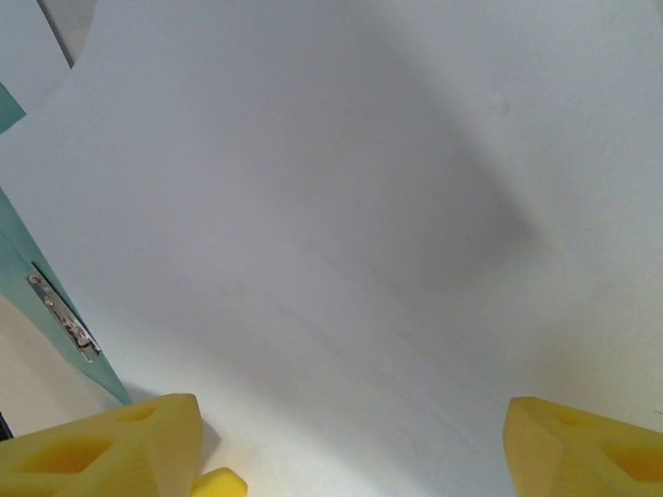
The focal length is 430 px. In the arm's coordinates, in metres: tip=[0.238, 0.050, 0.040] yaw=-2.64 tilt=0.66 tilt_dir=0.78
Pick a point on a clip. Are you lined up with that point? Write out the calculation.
Clip: pixel (64, 316)
Going straight down, the gripper lands at: (420, 335)
Gap right in the image ≈ -0.338 m
Gap up in the image ≈ -0.185 m (as if seen from straight overhead; perspective puts the point's pixel above the landing spot)
Image right, in the arm's axes = (cos(yaw), sin(yaw)) = (cos(-2.64), sin(-2.64)) = (-0.877, -0.481)
Image up, in the arm's axes = (-sin(yaw), cos(yaw)) = (0.481, -0.877)
Move = gap right × image right + gap up × image up = -0.338 × (-0.877, -0.481) + (-0.185) × (0.481, -0.877) = (0.207, 0.325) m
New position = tip + move = (0.238, 0.050) + (0.207, 0.325) = (0.445, 0.375) m
Length of the move = √(0.207² + 0.325²) = 0.385 m
Lined up (within 0.02 m)? 0.385 ≥ 0.02, so no
